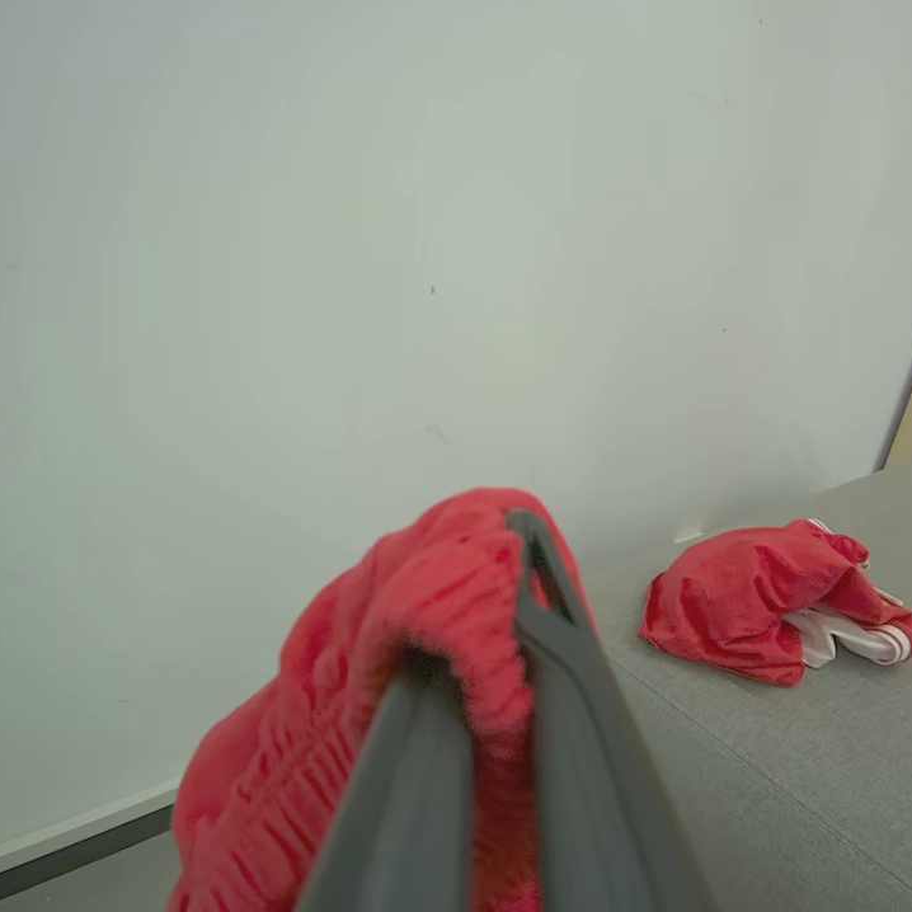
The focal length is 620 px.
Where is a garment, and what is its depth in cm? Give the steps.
Pixel: (757, 577)
Endpoints: (640, 626), (878, 590)
Size in the image = sqrt((878 - 640)**2 + (626 - 590)**2) = 241 px
Real size ~ 19.1 cm
Distance = focal length * real size / size in the image = 620 * 19.1 / 241 = 49.1 cm
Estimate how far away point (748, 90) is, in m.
0.821
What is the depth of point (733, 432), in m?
1.122
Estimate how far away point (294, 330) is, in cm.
58.1
